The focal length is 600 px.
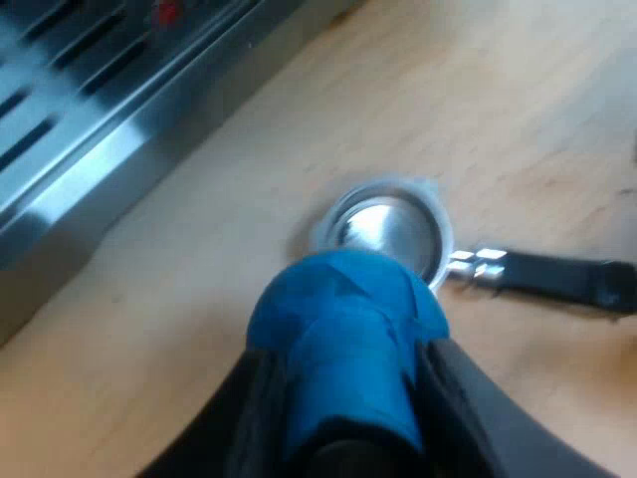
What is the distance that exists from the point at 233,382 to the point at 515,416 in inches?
1.74

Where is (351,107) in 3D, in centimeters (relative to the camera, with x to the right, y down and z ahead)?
(1.3, -7.8, 32.2)

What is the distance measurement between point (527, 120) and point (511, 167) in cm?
3.0

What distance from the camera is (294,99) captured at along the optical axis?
31.6cm

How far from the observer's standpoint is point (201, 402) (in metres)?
0.275

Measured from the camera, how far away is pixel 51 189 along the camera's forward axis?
9.42 inches

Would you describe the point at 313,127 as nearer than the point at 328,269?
No

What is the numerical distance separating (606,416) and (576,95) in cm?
17.8

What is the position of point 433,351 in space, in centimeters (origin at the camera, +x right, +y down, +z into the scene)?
(1.9, 1.8, 10.9)

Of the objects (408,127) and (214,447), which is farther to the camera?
(408,127)

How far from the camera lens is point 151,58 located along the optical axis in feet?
0.845

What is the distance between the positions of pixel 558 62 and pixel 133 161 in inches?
9.68

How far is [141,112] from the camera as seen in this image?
0.253 m

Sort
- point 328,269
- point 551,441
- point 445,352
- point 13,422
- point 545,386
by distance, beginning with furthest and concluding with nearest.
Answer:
point 545,386
point 13,422
point 328,269
point 445,352
point 551,441

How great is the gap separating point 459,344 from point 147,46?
20.1 cm

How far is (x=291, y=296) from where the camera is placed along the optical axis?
0.129 metres

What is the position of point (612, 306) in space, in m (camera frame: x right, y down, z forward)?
(0.141, 0.026, 0.300)

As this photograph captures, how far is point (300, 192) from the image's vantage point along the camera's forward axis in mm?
307

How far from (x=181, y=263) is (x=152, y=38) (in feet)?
0.329

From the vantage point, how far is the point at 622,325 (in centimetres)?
32.2

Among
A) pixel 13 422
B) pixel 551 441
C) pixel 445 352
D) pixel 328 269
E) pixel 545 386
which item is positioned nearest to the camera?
pixel 551 441

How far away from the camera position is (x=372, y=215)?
0.294 metres

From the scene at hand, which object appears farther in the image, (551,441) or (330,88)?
(330,88)
